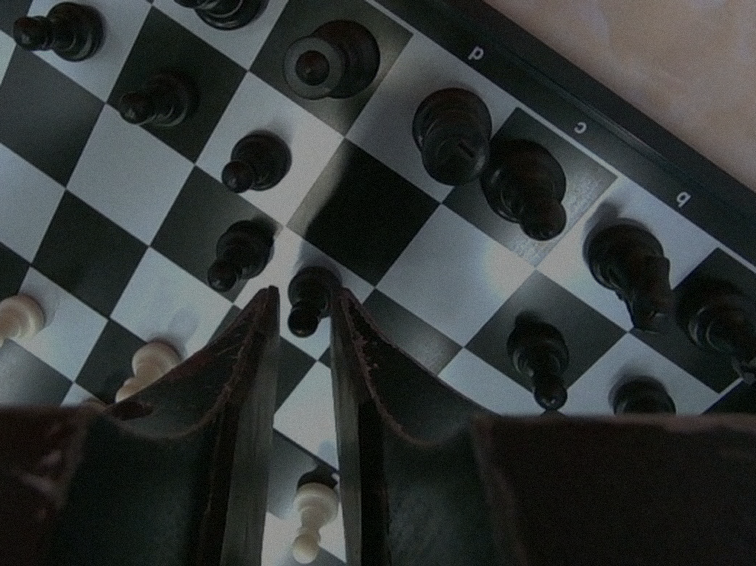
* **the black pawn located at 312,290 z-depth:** 15.6 centimetres.
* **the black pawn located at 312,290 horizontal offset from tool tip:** 0.2 centimetres right.
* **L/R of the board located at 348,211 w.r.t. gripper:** Right.
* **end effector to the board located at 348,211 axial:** 2.5 centimetres.
